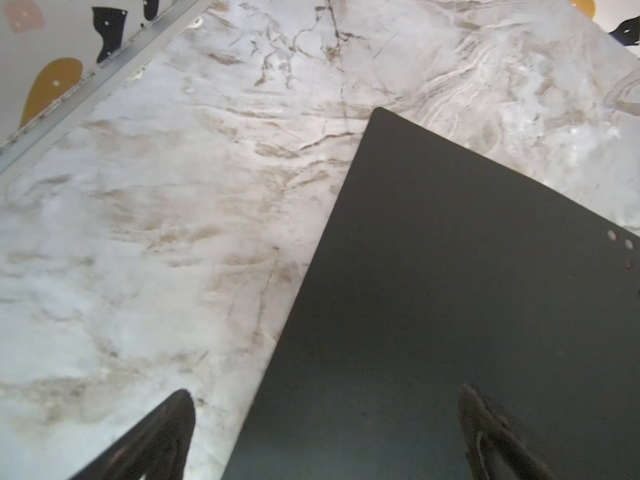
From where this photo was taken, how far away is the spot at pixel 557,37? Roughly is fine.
Around 24 centimeters.
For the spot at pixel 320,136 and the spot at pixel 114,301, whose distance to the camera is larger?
The spot at pixel 320,136.
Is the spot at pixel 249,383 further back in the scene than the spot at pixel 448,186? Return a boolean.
False
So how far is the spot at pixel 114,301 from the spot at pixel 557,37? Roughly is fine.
Around 38 centimeters.
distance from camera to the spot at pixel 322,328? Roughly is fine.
Around 15 centimeters.
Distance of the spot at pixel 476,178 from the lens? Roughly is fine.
Around 19 centimeters.
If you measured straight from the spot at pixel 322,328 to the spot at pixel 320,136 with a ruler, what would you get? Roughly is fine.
Around 11 centimeters.
